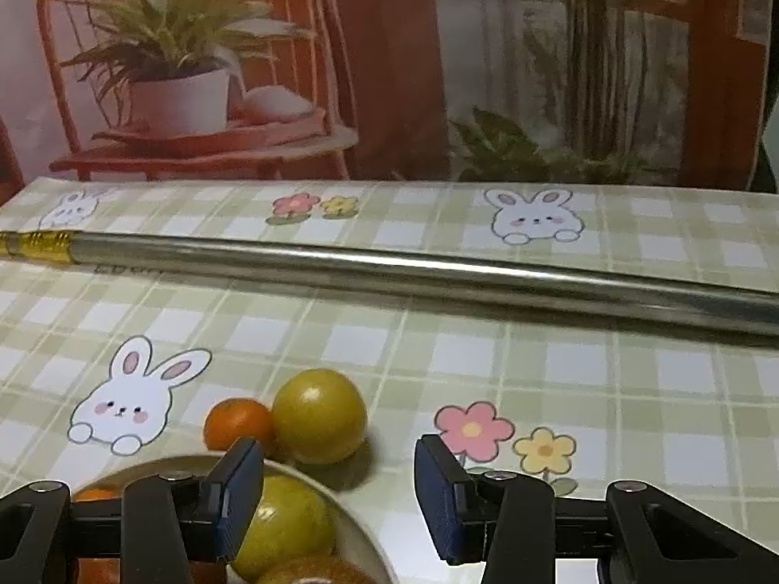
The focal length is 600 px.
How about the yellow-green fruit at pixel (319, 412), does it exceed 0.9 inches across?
yes
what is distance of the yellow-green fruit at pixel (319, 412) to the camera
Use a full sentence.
Along the camera's viewing axis, the yellow-green fruit at pixel (319, 412) is 10.7 inches out.
